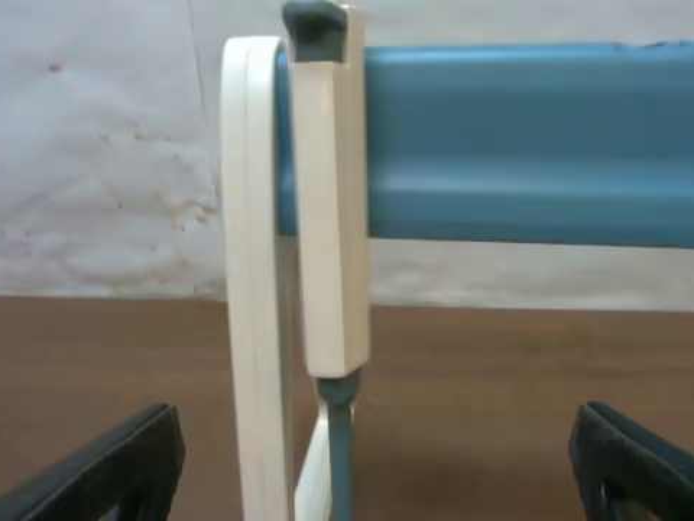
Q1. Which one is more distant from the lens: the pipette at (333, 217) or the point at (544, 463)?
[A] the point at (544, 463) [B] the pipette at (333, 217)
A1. A

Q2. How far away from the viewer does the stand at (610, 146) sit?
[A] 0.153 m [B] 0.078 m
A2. A

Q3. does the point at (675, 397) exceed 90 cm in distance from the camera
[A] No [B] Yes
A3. A

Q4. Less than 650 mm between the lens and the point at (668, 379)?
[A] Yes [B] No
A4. A

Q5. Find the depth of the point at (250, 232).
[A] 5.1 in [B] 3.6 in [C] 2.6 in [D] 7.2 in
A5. D

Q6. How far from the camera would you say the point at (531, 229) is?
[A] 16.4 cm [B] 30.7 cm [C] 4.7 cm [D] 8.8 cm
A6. A

